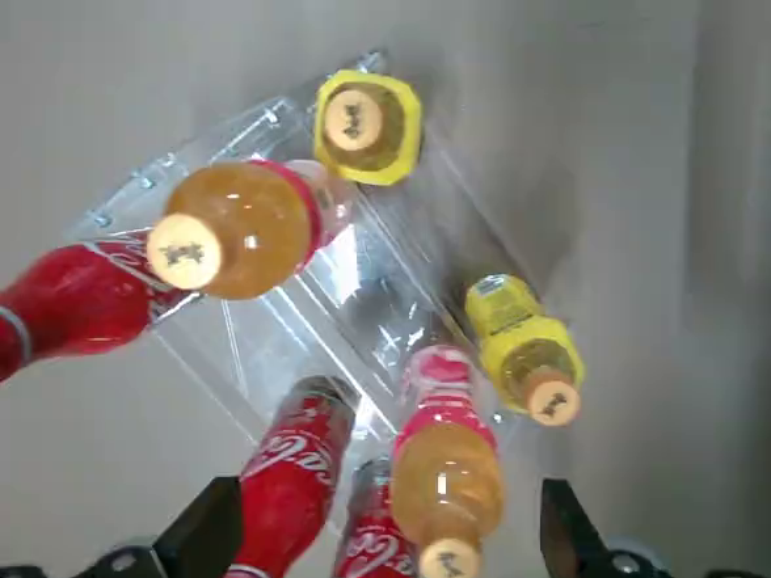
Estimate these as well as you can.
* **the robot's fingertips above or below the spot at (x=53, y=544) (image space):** above
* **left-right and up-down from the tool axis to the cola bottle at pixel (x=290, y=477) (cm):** 5.9 to the left and 3.9 down
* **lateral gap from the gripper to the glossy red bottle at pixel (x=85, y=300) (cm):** 12.8 to the left
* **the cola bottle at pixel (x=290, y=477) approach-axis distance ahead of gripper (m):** 0.092
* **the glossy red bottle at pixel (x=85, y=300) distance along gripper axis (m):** 0.052
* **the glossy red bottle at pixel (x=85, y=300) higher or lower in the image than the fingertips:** higher
